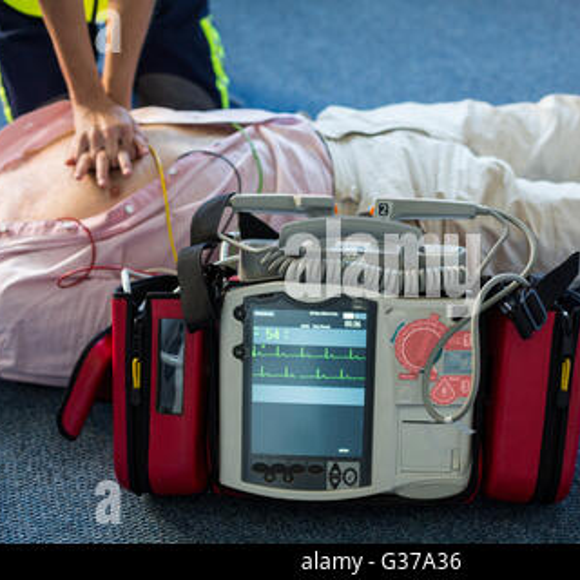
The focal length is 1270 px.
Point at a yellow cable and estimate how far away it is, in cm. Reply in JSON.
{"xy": [165, 198], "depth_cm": 172.4}
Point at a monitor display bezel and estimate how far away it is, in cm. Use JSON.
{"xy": [368, 386], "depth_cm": 153.0}
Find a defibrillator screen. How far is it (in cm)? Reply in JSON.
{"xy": [309, 377], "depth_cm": 153.3}
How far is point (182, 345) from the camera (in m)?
1.549
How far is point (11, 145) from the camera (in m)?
1.803
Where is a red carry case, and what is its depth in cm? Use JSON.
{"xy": [542, 399], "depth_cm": 154.7}
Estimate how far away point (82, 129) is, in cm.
176.4
